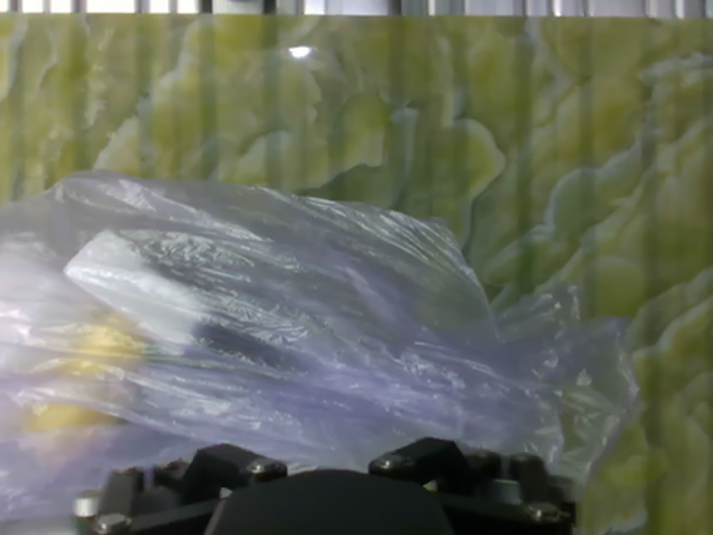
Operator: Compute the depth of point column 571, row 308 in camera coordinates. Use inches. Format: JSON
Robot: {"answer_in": 12.5}
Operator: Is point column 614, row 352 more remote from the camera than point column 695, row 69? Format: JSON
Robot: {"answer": false}
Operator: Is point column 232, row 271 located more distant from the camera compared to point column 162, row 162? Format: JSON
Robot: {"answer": false}
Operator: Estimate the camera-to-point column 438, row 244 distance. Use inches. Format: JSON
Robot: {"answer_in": 12.4}
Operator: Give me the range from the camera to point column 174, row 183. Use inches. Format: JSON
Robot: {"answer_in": 12.7}
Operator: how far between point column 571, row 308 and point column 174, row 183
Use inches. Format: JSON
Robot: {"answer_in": 7.8}
